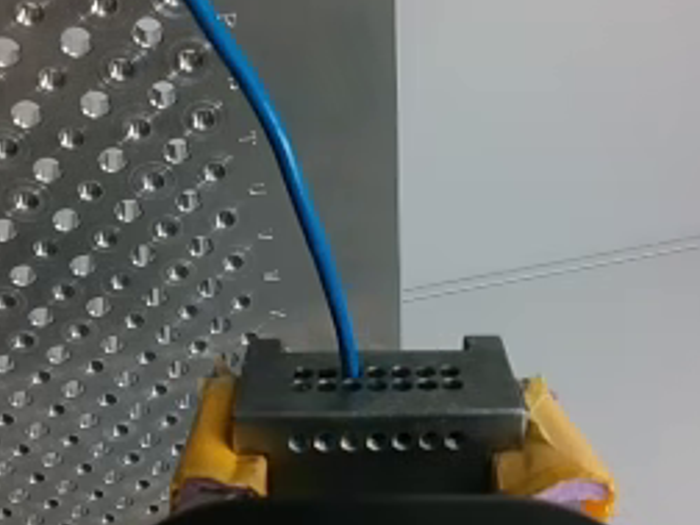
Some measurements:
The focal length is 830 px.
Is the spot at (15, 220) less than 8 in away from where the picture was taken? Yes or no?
no
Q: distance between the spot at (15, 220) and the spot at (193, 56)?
around 3.2 in
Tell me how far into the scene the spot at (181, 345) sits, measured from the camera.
around 12.7 in
